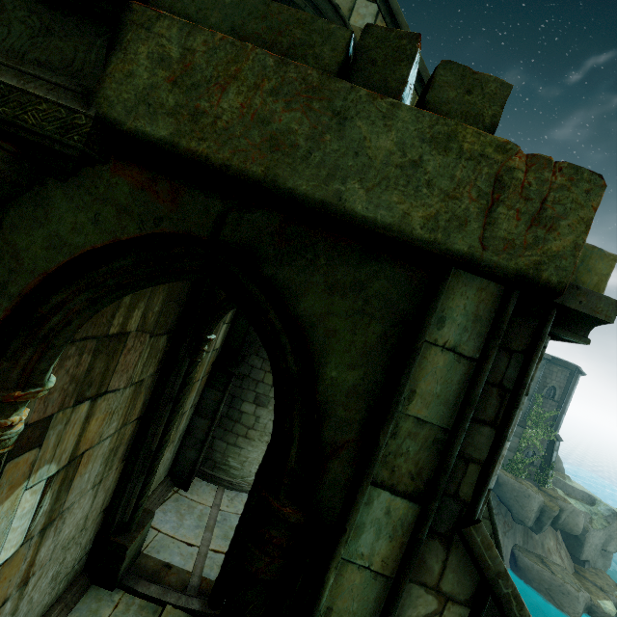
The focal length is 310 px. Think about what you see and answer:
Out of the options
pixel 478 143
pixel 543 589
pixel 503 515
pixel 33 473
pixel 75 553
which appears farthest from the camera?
pixel 503 515

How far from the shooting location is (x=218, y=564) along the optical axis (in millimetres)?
7398

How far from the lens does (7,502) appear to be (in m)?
3.31

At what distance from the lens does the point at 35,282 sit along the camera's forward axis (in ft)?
6.60

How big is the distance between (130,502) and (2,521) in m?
3.14

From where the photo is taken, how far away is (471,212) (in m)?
1.82

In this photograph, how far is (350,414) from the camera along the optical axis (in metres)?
1.99

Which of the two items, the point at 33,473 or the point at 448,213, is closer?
the point at 448,213

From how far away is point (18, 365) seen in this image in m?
2.09

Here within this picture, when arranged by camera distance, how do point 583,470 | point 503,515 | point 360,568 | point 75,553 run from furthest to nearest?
1. point 583,470
2. point 503,515
3. point 75,553
4. point 360,568

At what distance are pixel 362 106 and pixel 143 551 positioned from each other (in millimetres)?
9411

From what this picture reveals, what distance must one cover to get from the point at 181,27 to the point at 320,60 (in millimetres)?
841

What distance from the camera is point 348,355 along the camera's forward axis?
1.99 meters

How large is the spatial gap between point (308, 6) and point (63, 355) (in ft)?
24.6

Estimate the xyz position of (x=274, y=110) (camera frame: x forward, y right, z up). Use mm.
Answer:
(1816, -202, 1166)

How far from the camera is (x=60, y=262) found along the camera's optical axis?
201cm

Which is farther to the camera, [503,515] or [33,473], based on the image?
[503,515]

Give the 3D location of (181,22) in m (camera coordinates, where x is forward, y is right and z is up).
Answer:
(1.83, -0.75, 1.70)

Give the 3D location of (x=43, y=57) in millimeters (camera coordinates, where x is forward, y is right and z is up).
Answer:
(2008, -1722, 1634)

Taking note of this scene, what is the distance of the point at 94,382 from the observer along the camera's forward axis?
4.04m

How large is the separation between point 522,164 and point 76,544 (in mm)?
7905

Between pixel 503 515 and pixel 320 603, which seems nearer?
pixel 320 603

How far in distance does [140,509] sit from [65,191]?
666cm
